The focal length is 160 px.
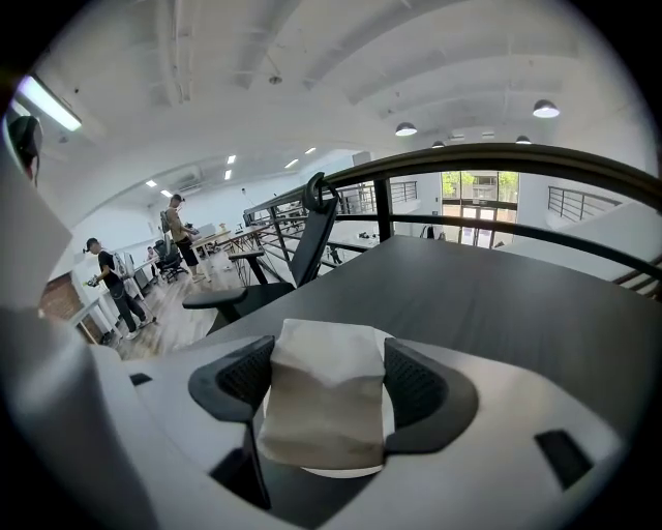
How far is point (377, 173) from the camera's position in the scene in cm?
55.2

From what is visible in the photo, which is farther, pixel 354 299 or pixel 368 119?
pixel 368 119

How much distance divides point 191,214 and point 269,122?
5.354 m

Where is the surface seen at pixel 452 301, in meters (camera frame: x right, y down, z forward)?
(0.194, 0.060, 0.209)

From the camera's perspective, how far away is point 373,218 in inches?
27.25

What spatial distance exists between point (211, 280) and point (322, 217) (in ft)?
10.216

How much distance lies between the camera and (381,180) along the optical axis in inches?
22.77

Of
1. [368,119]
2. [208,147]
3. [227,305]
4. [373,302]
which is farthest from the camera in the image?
[368,119]

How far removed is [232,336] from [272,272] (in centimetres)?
216.8

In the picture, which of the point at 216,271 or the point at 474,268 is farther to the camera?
the point at 216,271

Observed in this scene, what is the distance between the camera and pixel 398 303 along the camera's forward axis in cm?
23.5

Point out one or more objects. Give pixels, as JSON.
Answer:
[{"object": "dark grey table", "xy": [487, 299]}, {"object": "small white folded packet", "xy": [326, 399]}, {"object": "white round plate", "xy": [348, 473]}]

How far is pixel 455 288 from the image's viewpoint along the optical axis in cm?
23.3

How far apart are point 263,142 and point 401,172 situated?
11.489 ft

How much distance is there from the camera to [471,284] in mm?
230

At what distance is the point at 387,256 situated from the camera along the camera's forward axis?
0.388 metres

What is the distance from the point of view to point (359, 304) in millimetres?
252

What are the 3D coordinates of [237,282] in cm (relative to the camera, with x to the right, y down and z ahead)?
(-149.6, 28.7, 230.3)
